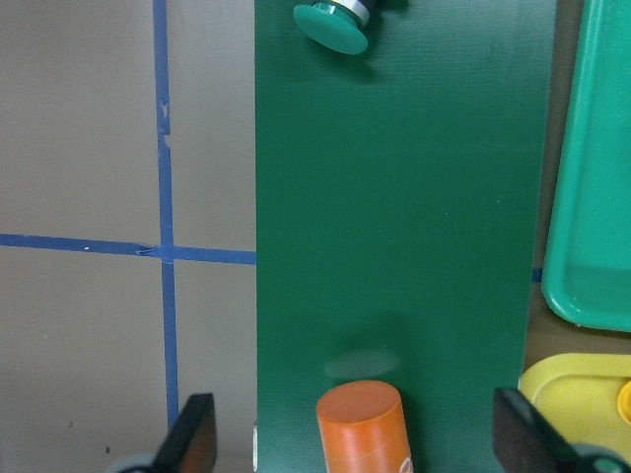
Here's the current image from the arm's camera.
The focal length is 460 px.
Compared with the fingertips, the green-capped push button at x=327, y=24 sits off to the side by 7mm left.
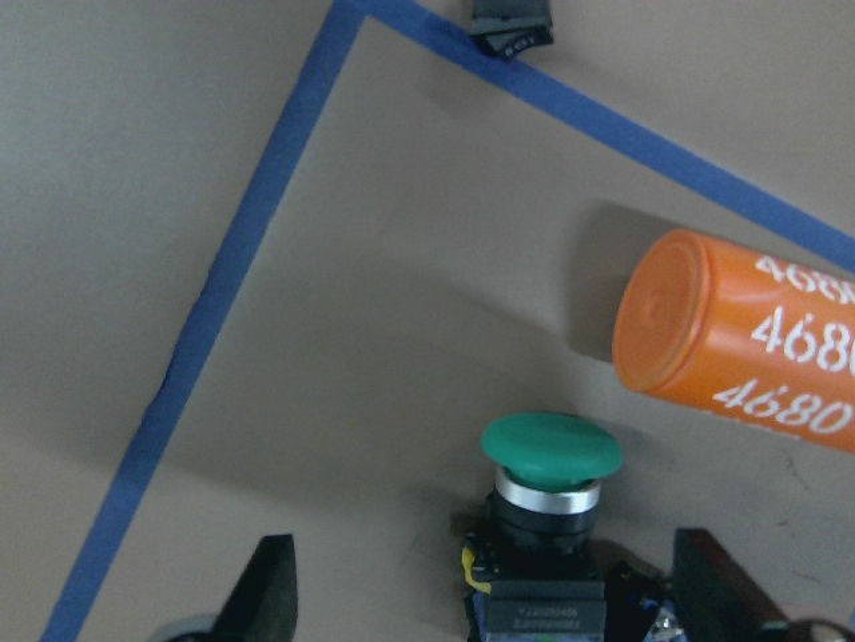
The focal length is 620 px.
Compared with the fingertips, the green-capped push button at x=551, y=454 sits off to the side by 19mm right.
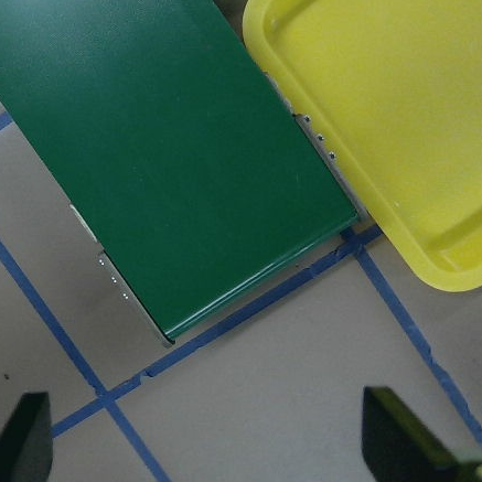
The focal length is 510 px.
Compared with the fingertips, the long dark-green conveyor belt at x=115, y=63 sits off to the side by 45mm left.
